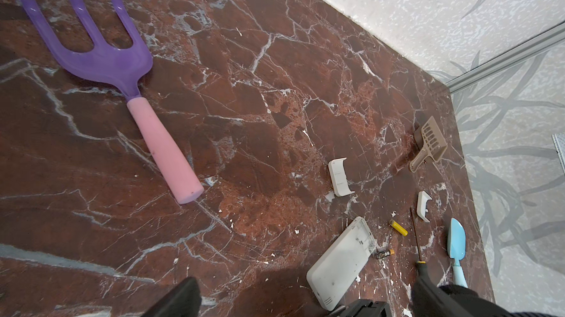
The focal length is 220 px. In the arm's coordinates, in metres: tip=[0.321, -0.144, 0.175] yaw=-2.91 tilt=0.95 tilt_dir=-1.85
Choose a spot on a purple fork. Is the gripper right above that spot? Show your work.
Purple fork: pixel (109, 65)
Spot straight below the gripper: (213, 265)
Gap right in the image ≈ -0.116 m
Gap up in the image ≈ 0.168 m
Image right, in the arm's axes = (cos(yaw), sin(yaw)) = (cos(-2.91), sin(-2.91)) = (-0.973, -0.230)
Image up, in the arm's axes = (-sin(yaw), cos(yaw)) = (0.230, -0.973)
Move = gap right × image right + gap up × image up = -0.116 × (-0.973, -0.230) + 0.168 × (0.230, -0.973) = (0.152, -0.137) m
New position = tip + move = (0.321, -0.144) + (0.152, -0.137) = (0.473, -0.281) m
Length of the move = √(0.152² + (-0.137)²) = 0.205 m
Lined up (within 0.02 m)? 0.205 ≥ 0.02, so no
